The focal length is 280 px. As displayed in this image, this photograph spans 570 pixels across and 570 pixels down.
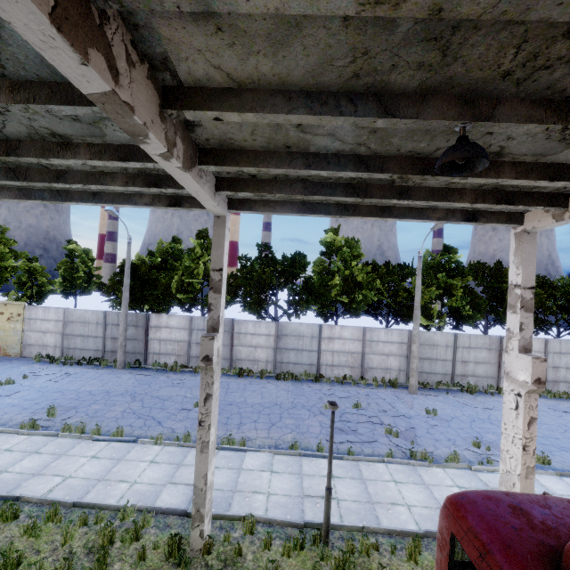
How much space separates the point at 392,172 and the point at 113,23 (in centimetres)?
378

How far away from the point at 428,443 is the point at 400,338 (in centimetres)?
847

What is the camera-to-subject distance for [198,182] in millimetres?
4645

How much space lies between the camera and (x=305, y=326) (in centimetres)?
1973

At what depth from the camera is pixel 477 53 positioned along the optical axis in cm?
269

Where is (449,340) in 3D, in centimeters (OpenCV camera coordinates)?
(1111, 376, 1927)

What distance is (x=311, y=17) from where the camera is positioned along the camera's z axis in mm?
2455

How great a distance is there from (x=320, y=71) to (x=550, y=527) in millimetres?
5224

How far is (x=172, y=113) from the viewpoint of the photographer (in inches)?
133

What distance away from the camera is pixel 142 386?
16.1 metres

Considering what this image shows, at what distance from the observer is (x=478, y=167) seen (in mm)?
3332

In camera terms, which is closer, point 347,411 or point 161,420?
point 161,420

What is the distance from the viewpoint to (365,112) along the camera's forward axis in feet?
10.6

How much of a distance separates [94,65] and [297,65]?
1853 millimetres

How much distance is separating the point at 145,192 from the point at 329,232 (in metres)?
17.7

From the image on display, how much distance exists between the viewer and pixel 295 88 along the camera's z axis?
3248 millimetres

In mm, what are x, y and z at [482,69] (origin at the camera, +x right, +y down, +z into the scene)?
(1972, -2159, 2850)

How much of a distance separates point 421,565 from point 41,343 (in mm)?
24834

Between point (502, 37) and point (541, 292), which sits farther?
point (541, 292)

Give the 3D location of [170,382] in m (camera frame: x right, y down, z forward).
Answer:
(-6.88, 5.86, 17.12)

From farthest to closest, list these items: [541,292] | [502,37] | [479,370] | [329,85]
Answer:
[541,292] → [479,370] → [329,85] → [502,37]

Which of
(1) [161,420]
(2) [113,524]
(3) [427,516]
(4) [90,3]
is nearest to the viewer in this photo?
(4) [90,3]

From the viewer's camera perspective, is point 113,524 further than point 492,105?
Yes
